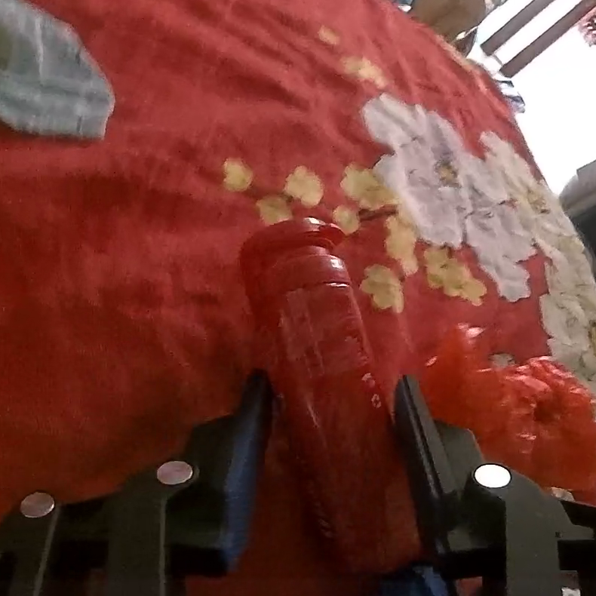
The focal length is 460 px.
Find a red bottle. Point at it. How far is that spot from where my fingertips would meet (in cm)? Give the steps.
Where the fingertips would meet: pixel (333, 393), depth ≈ 13.1 cm
Red bottle: pixel (301, 292), depth ≈ 11.9 cm
Ahead = object depth - fingertip depth = 11.9 - 13.1 = -1.2 cm
Right of the fingertips ≈ -0.8 cm
Down from the fingertips ≈ -3.0 cm
Distance = sqrt(ahead^2 + right^2 + down^2) = sqrt((-1.2)^2 + (-0.8)^2 + (-3.0)^2) = 3.3 cm
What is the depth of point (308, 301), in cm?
11.8
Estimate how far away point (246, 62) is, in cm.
22.3
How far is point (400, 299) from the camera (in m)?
0.204
